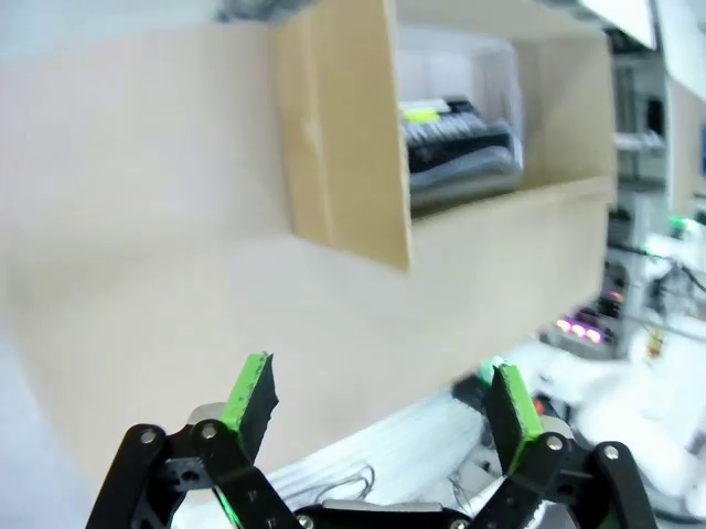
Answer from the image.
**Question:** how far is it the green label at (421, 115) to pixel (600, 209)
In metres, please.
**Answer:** ~0.622 m

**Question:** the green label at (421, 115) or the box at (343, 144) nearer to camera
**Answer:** the box

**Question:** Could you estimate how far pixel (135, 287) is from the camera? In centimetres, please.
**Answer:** ~39.9 cm

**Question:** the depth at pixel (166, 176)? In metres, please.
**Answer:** ~0.391 m

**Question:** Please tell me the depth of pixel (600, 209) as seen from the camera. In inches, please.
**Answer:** ~33.4 in

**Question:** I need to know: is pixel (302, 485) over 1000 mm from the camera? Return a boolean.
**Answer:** false

